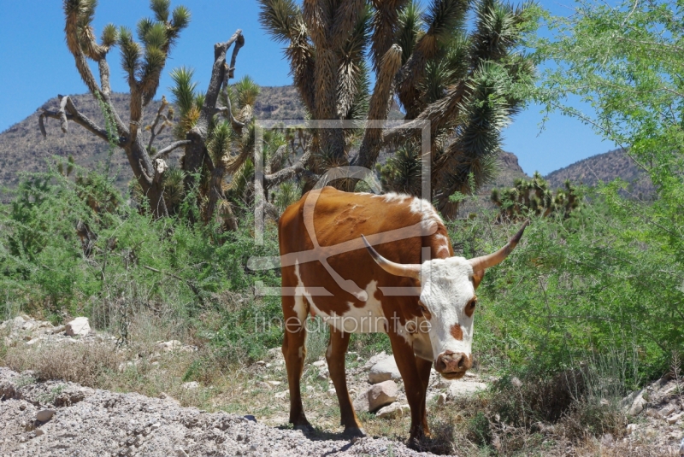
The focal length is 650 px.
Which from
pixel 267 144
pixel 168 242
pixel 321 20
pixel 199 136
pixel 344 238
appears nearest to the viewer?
pixel 344 238

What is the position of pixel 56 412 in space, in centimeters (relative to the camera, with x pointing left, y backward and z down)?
(266, -604, 171)

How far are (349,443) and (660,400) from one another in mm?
2507

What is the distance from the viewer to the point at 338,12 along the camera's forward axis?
15156 mm

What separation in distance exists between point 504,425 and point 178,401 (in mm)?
3463

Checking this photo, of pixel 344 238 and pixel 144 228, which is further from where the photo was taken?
pixel 144 228

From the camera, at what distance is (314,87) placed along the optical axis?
53.9 ft

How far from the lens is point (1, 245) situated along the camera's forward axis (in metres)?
11.5

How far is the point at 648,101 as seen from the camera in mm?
5820

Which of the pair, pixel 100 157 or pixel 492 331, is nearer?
pixel 492 331

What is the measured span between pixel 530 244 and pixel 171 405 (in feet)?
11.7

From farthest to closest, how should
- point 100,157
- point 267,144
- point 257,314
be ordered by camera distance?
point 100,157, point 267,144, point 257,314

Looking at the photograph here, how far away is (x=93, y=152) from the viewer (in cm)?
5750

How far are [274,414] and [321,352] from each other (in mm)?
1879

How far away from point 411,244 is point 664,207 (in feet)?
7.70

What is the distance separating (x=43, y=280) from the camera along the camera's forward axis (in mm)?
10711

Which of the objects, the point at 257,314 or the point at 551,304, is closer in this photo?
the point at 551,304

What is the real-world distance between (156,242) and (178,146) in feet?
25.0

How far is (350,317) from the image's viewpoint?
577 cm

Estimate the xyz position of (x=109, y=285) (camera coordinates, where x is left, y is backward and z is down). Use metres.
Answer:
(3.44, -9.59, 0.85)

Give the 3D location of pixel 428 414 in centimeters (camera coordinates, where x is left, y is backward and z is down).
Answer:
(-81, -606, 174)

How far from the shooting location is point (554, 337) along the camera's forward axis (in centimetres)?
592

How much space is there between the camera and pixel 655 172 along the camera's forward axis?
568 cm
